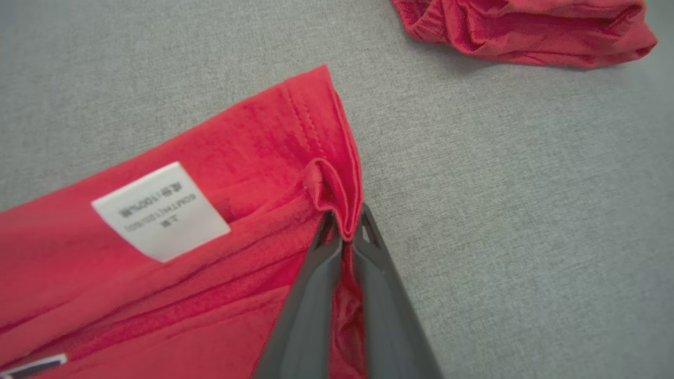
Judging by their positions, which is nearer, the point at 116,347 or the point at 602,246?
the point at 116,347

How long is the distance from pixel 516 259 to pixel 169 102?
0.204 meters

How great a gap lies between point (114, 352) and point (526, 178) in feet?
0.708

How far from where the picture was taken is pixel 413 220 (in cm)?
13.2

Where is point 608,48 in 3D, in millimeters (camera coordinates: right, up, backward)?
(175, 89, -155)

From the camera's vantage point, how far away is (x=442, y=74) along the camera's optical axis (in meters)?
0.161

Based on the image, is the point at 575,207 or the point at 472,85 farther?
the point at 472,85

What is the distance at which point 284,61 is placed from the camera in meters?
0.160

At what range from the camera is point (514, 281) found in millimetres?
123

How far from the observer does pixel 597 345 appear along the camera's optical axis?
0.386 ft

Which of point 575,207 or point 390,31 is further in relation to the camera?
point 390,31

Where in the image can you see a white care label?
(160, 210)

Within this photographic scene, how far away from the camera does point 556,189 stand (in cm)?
13.8

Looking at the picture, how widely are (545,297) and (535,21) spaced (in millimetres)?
151

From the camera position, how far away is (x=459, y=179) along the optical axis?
0.457 feet

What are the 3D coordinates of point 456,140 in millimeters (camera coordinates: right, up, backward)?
(68, 26, -146)

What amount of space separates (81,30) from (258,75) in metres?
0.135

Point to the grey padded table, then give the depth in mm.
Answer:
(526, 210), 134 mm

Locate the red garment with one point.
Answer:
[210,253]

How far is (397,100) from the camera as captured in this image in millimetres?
153
